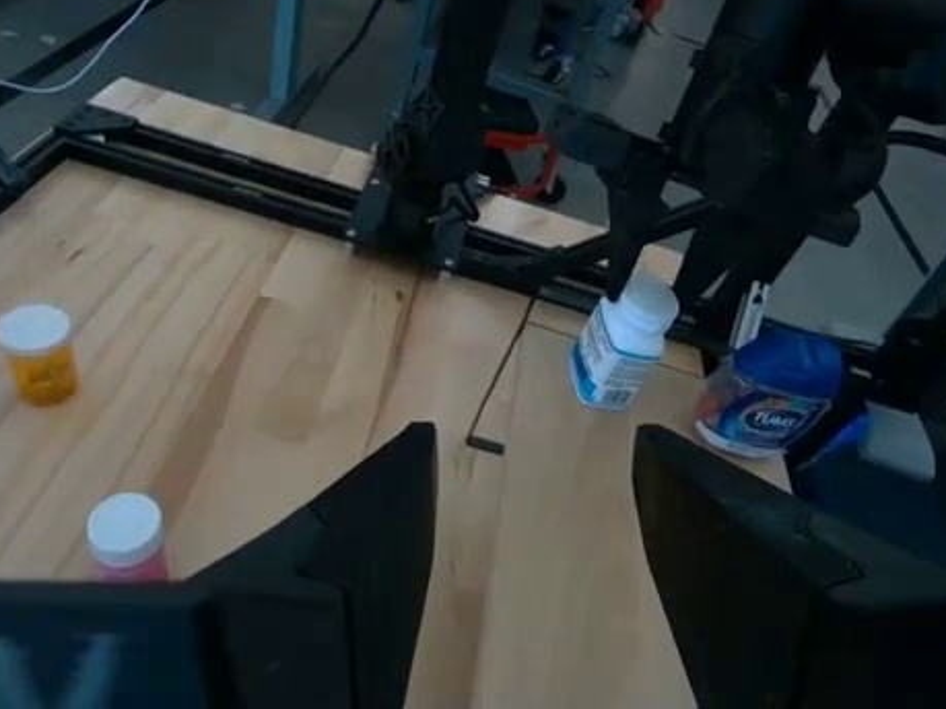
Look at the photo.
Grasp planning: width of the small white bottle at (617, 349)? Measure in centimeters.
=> 5.0 centimeters
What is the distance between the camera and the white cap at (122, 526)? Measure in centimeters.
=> 38.0 centimeters
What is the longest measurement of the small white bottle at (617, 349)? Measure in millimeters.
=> 92 millimeters
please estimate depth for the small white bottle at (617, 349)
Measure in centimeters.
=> 41.1 centimeters
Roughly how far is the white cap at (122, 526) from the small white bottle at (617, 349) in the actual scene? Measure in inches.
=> 12.1 inches
